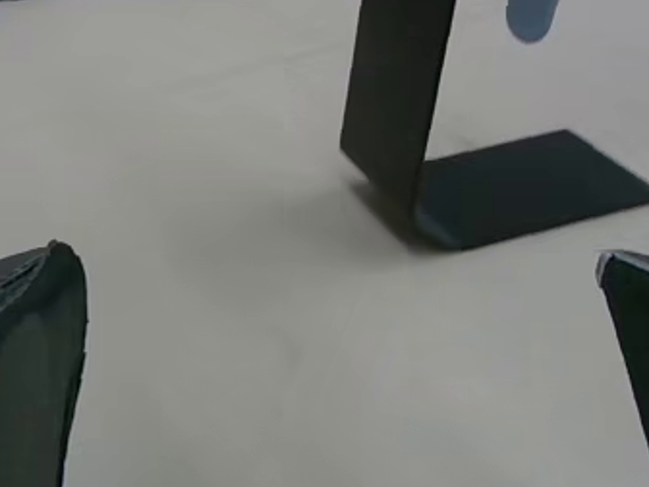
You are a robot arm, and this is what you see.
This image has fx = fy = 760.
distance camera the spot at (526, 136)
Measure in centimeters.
34.8
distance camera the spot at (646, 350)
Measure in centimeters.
9.2
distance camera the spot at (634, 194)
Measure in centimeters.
31.0
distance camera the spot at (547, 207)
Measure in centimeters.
29.6
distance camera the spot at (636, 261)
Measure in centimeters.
9.5
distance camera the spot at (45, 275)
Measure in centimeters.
8.2
